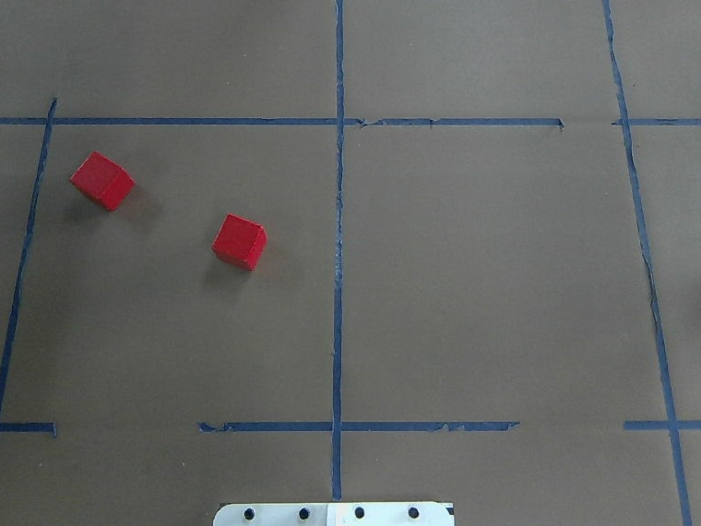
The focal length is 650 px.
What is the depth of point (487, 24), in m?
0.963
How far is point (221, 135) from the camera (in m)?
0.892
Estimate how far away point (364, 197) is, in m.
0.859
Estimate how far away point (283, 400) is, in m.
0.766
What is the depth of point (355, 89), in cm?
92.2
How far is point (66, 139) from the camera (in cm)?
88.6
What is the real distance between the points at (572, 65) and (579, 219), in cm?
23.8
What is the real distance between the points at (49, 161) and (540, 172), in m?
0.664
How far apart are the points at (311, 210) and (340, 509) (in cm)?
35.8
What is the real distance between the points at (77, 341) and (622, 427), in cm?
66.1
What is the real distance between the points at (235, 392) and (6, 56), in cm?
59.0
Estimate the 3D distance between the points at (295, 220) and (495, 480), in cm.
39.5
